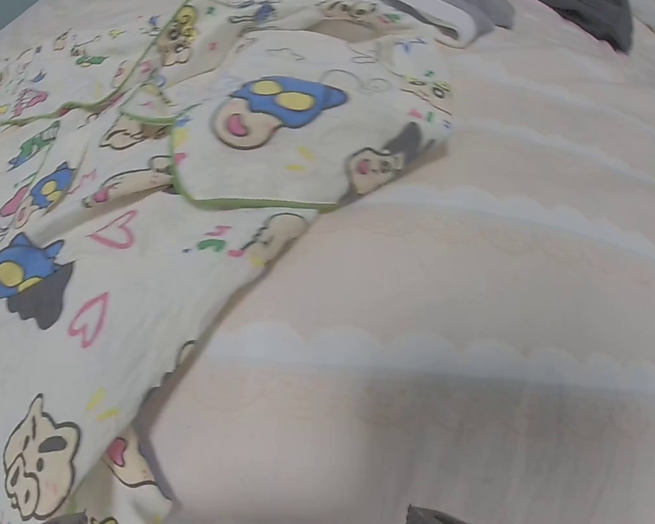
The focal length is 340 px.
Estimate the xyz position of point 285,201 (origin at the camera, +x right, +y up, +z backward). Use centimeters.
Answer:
(-1.8, 2.7, -15.1)

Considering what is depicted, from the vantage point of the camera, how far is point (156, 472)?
9.4 cm

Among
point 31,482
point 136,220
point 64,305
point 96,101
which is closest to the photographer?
point 31,482

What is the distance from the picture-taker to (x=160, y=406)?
10.5cm

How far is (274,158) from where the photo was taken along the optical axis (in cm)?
14.4

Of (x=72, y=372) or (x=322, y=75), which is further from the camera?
(x=322, y=75)

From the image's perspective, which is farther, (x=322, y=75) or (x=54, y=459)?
(x=322, y=75)

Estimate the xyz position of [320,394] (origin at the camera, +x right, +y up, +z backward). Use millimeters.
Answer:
(-1, -46, -114)

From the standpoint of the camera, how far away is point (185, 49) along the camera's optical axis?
0.222m

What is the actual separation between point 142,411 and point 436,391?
4.35 inches

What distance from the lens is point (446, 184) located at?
0.173m

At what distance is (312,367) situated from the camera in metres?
0.118

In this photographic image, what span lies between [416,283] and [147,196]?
0.392 feet

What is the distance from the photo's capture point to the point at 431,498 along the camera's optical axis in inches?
4.00

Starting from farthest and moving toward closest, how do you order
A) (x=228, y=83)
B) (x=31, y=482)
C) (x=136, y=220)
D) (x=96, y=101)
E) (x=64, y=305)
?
1. (x=96, y=101)
2. (x=228, y=83)
3. (x=136, y=220)
4. (x=64, y=305)
5. (x=31, y=482)

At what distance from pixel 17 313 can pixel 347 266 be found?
0.144 metres

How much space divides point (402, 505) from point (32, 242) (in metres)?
0.190

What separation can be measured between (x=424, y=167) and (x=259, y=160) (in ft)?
0.282

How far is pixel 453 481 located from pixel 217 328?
105 mm

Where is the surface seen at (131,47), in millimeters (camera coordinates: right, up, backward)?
(-168, 219, -271)

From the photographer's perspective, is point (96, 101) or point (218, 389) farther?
point (96, 101)

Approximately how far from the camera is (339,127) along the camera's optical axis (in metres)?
0.147

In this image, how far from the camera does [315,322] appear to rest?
0.128 metres
